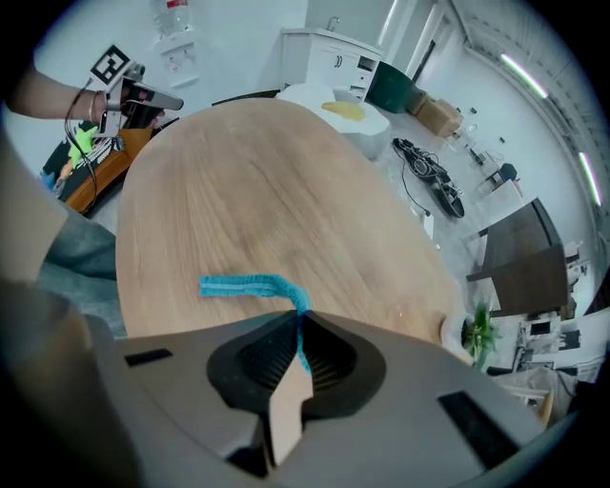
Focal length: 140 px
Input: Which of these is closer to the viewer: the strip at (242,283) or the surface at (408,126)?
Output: the strip at (242,283)
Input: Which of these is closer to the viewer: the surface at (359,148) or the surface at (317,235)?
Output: the surface at (317,235)
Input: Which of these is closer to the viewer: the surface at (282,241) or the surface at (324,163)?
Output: the surface at (282,241)
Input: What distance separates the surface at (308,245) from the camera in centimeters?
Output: 17.8 centimetres
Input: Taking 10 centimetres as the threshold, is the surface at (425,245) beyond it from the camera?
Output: yes
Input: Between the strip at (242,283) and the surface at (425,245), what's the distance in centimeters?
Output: 28.1 centimetres
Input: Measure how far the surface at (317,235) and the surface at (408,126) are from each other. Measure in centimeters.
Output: 268.0 centimetres
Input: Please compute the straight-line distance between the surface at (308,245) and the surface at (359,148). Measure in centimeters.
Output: 89.7 centimetres
